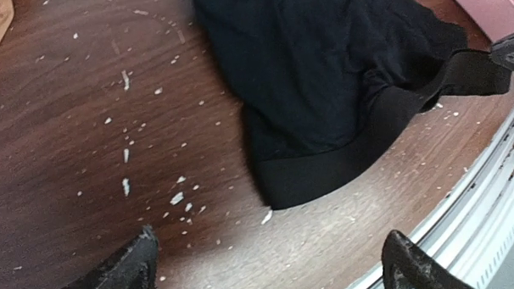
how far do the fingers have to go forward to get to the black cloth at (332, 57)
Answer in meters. Around 0.186 meters forward.
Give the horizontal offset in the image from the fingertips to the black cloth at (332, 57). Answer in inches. Roughly 2.2 inches right for the black cloth at (332, 57).
